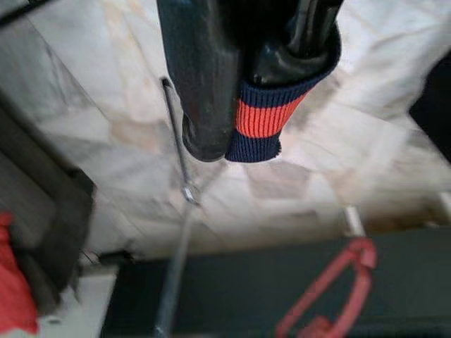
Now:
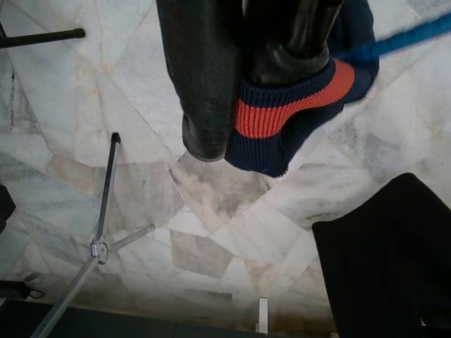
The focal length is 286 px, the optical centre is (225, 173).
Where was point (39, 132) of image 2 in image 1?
[92, 103]
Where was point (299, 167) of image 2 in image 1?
[371, 48]
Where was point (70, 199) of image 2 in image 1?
[140, 162]
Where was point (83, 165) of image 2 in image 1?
[142, 123]
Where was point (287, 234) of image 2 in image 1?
[366, 132]
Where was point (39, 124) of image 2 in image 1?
[89, 95]
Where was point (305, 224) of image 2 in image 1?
[386, 114]
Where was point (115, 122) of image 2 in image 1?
[160, 65]
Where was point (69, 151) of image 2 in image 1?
[125, 113]
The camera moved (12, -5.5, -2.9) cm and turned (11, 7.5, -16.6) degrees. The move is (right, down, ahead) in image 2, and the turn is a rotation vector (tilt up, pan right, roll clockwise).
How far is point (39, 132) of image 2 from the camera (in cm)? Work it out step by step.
Same point in image 1: (92, 103)
Lens distortion: small
With the camera's turn undone = (92, 103) rotated by (-11, -7.5, 16.6) degrees = (70, 115)
Shift in x = 70 − 39 = 31 px
Pixels from centre = 70 − 225 = -155 px
Depth = (focal length × move right − pixels from centre × move ahead) / shift = (286 × 12 − (-155) × (-2.9)) / 31 = (3432 − 449.5) / 31 = 2982.5 / 31 = 96.2 cm
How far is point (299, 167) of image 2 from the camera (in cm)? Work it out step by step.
Same point in image 1: (371, 48)
Lens distortion: small
With the camera's turn undone = (371, 48) rotated by (-11, -7.5, 16.6) degrees = (340, 150)
Shift in x = 340 − 299 = 41 px
Pixels from centre = 340 − 225 = 115 px
Depth = (focal length × move right − pixels from centre × move ahead) / shift = (286 × 12 − 115 × (-2.9)) / 41 = (3432 − (-333.5)) / 41 = 3765.5 / 41 = 91.8 cm
